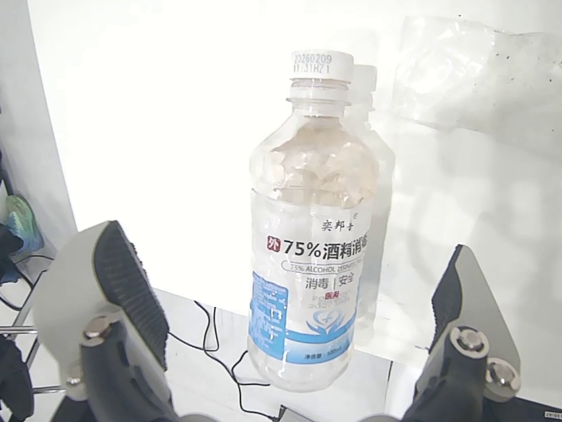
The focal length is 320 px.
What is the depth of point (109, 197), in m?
0.29
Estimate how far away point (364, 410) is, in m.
1.04
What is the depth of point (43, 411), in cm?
220.8
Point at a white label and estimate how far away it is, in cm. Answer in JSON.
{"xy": [306, 252], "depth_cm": 15.2}
